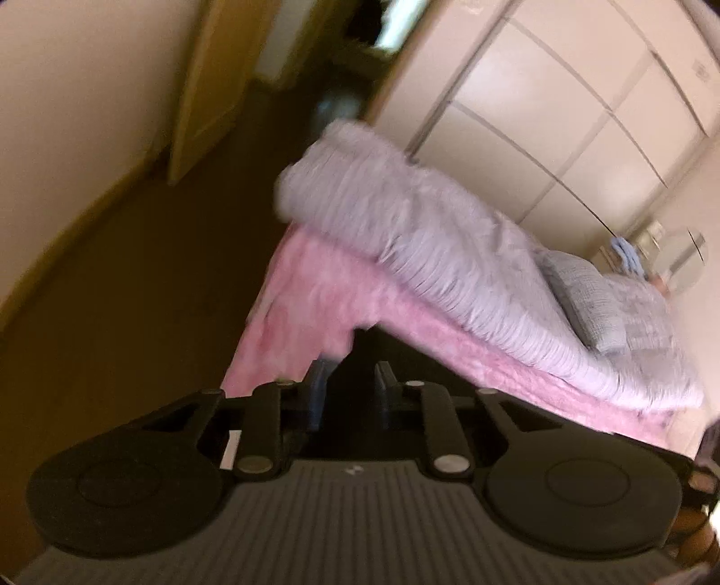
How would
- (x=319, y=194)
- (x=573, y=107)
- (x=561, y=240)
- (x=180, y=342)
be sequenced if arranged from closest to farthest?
(x=319, y=194), (x=180, y=342), (x=573, y=107), (x=561, y=240)

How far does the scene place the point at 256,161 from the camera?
1.68m

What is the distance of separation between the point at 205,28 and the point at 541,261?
56.31 inches

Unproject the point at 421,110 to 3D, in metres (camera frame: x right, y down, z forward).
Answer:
(0.369, -0.986, 1.671)

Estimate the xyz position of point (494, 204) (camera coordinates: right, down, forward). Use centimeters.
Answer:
(89.5, -54.5, 200.8)

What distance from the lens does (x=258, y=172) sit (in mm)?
1624

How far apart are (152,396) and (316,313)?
0.61m

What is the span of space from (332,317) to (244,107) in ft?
6.86

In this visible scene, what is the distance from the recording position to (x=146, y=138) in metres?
1.13

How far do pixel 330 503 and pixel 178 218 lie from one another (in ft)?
4.58

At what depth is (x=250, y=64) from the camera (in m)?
1.48

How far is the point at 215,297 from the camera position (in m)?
1.09

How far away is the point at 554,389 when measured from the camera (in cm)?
74.6

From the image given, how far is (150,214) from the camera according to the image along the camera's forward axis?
1153 millimetres

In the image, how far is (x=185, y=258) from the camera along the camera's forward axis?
112.6 cm

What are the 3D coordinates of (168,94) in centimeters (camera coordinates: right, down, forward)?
(-78.8, -81.6, 109.1)

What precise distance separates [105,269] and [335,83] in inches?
127.56

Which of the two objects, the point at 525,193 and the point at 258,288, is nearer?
the point at 258,288

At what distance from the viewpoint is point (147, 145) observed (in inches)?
46.08

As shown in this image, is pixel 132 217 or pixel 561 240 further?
pixel 561 240

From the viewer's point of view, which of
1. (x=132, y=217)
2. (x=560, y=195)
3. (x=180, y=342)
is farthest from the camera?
(x=560, y=195)

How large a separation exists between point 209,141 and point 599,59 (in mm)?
2221

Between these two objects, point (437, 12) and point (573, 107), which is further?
point (573, 107)
